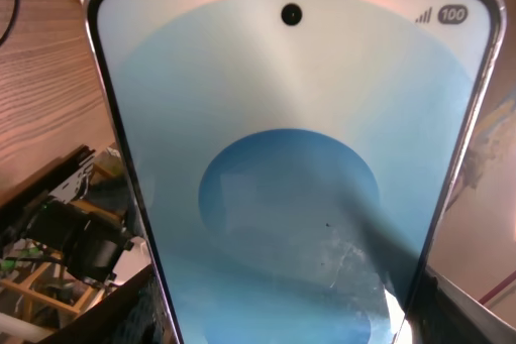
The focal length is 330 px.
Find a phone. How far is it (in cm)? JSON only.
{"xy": [294, 88], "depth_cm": 6.1}
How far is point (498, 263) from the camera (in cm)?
224.6
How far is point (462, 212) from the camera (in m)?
2.451
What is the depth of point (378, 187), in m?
0.072
